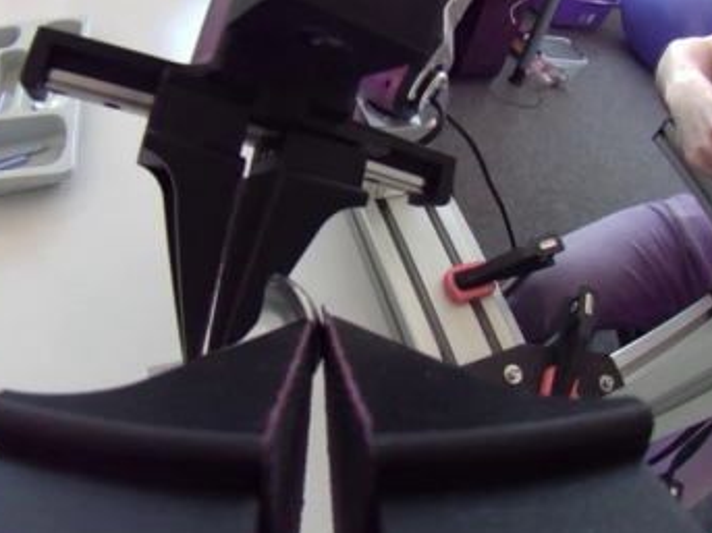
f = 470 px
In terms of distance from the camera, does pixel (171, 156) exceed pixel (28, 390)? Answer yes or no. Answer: no
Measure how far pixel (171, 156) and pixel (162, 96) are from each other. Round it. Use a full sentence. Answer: The segment joining pixel (171, 156) and pixel (162, 96) has a length of 0.02 m.
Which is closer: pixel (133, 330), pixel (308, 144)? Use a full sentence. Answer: Looking at pixel (133, 330) and pixel (308, 144), the camera sits closer to pixel (308, 144).
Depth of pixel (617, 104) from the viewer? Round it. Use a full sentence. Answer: The depth at pixel (617, 104) is 1.94 m.
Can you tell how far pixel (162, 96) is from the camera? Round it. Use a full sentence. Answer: Relative to the camera, pixel (162, 96) sits at a depth of 0.12 m.
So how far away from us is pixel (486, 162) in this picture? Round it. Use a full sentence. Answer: By my estimate, pixel (486, 162) is 1.53 m from the camera.
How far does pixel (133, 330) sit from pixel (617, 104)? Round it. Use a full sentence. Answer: The real-world distance between pixel (617, 104) and pixel (133, 330) is approximately 2.32 m.
